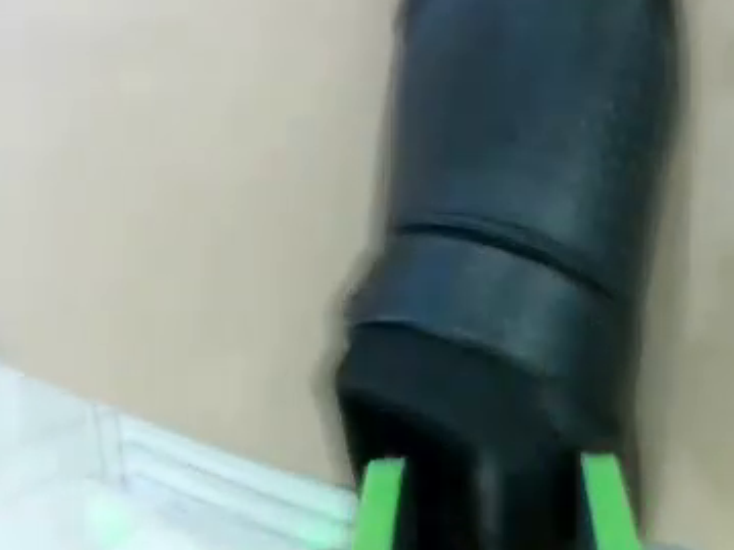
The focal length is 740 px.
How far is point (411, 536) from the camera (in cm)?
13.5
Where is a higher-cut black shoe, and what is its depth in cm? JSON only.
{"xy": [485, 371], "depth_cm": 14.1}
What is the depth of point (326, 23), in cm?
24.6
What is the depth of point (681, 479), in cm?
24.3
